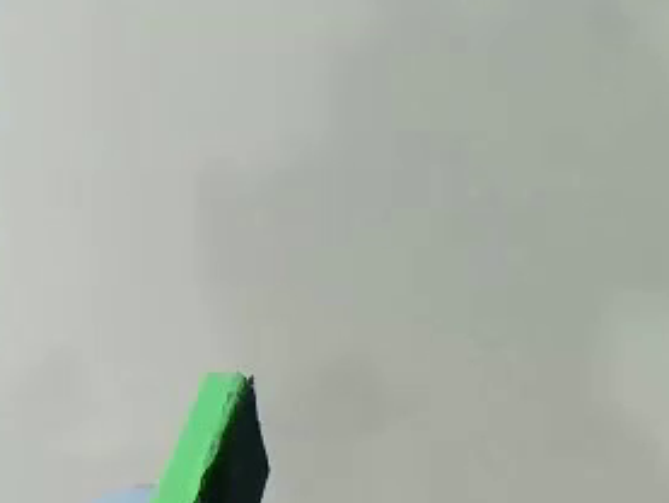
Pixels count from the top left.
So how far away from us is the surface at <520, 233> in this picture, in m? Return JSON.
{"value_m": 0.25}
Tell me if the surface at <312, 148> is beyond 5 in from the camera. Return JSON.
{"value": true}
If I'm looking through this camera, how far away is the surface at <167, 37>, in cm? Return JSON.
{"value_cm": 29}
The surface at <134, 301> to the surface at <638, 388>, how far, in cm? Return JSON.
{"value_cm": 16}
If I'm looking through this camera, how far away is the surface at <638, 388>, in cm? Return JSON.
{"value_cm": 24}
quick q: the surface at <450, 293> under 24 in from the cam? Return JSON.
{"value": true}
